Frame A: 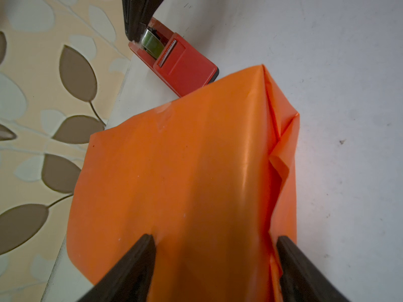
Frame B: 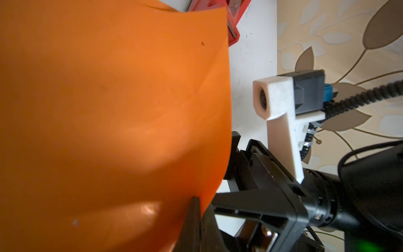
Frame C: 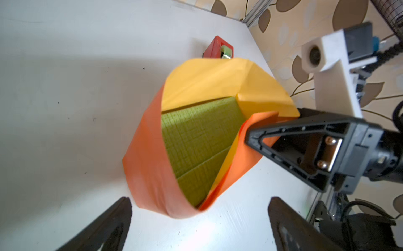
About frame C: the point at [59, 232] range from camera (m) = 0.157
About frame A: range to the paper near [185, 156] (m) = 0.106
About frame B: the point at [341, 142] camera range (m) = 0.475
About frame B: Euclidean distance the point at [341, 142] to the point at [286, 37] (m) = 0.402
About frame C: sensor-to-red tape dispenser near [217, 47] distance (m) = 0.337
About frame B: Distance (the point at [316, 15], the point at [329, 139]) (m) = 0.401
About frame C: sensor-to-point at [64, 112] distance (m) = 0.196
